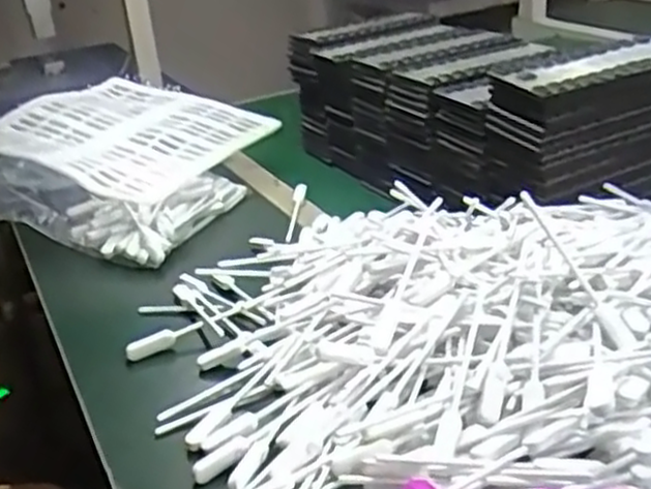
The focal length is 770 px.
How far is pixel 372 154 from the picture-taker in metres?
0.95

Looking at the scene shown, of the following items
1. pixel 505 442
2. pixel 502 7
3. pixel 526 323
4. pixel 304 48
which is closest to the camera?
pixel 505 442

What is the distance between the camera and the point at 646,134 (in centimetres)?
75.5

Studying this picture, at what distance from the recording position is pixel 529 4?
5.807ft

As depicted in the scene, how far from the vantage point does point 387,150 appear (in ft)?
3.02

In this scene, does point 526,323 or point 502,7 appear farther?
point 502,7

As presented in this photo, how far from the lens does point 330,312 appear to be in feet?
2.18

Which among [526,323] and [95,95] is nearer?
[526,323]

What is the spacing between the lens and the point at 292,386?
0.60m

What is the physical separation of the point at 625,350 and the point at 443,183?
0.35m

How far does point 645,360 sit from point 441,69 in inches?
17.66

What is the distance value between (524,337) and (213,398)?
0.824 feet

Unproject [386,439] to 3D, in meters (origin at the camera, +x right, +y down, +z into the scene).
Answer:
(0.042, 0.136, 0.532)

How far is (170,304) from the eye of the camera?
2.526 ft

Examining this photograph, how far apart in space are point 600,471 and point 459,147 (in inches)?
15.88

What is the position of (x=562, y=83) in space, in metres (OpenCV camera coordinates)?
(0.210, -0.143, 0.688)

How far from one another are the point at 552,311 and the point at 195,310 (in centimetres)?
33.3

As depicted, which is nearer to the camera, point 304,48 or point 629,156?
point 629,156

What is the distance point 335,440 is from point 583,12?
1.47 meters

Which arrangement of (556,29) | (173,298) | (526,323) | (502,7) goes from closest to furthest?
(526,323)
(173,298)
(556,29)
(502,7)

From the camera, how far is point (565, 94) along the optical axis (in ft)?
2.27

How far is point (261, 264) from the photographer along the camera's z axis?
28.70 inches

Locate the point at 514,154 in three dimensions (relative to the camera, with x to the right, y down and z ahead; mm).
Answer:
(180, -85, 735)
